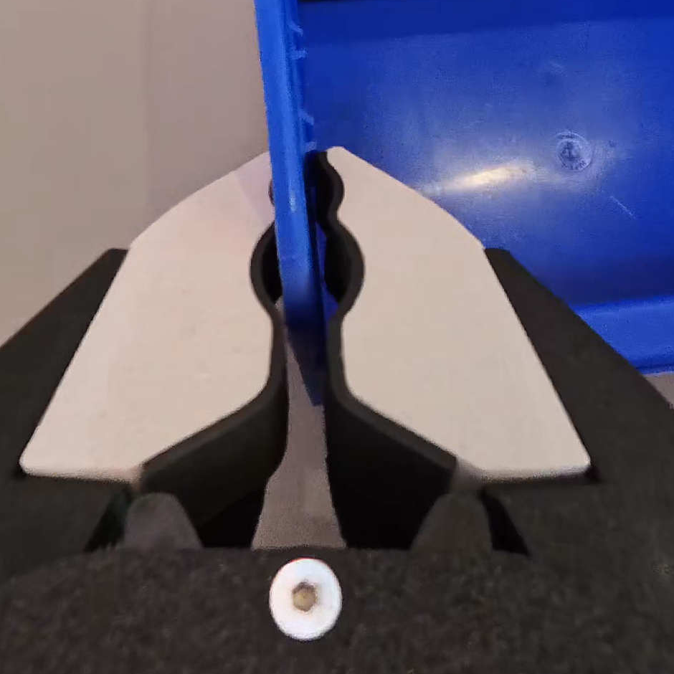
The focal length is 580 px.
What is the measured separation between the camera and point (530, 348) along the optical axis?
0.08 m

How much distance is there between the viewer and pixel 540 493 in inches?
2.66

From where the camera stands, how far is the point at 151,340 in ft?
0.26

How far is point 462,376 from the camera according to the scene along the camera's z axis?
0.08m
